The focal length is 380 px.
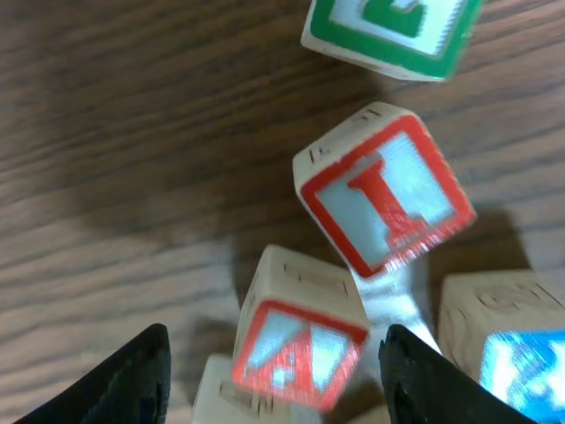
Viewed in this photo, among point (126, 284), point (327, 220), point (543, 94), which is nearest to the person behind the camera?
point (327, 220)

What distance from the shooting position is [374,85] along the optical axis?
105 mm

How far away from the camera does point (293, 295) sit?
9.6 cm

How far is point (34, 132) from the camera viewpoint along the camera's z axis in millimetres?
109

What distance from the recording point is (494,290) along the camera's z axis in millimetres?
114

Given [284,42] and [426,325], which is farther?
[426,325]

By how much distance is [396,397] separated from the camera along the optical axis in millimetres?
85

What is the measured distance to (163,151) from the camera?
0.365ft

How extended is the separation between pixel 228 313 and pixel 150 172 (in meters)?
0.05

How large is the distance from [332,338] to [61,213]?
0.09m

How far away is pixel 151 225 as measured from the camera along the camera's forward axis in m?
0.12

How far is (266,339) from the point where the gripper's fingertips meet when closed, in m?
0.002

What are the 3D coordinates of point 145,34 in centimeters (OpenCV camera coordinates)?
(-3.7, -4.7, 10.1)

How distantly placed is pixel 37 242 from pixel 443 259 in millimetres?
131

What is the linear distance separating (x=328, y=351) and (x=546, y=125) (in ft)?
0.29

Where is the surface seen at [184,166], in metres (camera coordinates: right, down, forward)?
(-0.029, -0.013, 0.113)

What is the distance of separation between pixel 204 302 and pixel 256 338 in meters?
0.04

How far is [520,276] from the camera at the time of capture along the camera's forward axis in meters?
0.12

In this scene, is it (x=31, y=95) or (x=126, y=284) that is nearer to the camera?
(x=31, y=95)

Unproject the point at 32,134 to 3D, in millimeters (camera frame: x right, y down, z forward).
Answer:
(-74, -23, 109)

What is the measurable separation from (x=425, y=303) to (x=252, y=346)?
6.3 cm

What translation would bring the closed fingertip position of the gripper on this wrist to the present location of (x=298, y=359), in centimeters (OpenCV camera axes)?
(0.8, 0.4, 0.3)

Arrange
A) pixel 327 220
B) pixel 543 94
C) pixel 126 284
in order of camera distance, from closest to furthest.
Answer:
pixel 327 220, pixel 543 94, pixel 126 284

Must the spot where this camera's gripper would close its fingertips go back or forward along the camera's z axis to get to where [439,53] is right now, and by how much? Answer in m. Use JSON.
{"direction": "back", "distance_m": 0.021}

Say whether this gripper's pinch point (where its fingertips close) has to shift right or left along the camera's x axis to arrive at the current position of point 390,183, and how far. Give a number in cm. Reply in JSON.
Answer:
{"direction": "right", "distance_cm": 2.7}

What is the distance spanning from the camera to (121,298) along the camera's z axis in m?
0.13

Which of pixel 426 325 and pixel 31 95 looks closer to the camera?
pixel 31 95
